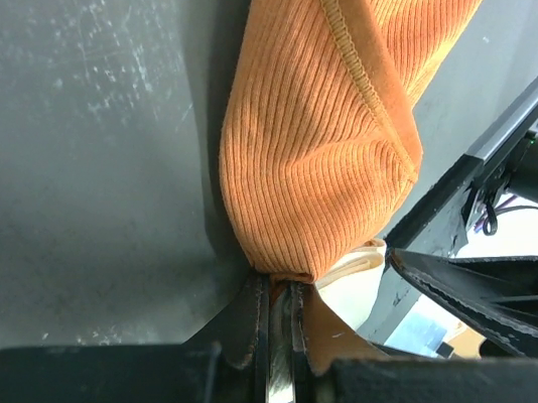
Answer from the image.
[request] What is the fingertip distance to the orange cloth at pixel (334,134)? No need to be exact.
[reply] 0.06 metres
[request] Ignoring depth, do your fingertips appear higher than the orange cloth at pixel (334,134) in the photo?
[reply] no
